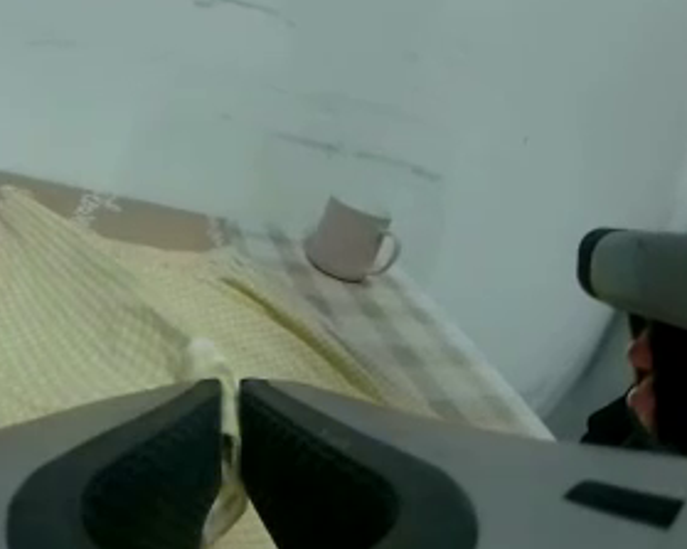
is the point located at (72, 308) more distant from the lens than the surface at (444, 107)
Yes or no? no
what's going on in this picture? a gripper is pinching some pale yellow checked fabric on a surface with a checkered cover, with a cup near a pale wall.
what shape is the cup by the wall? it's roughly cylindrical with a curved handle on one side.
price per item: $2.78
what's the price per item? it's $2.78 per item.
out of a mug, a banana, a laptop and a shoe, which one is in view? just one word mug
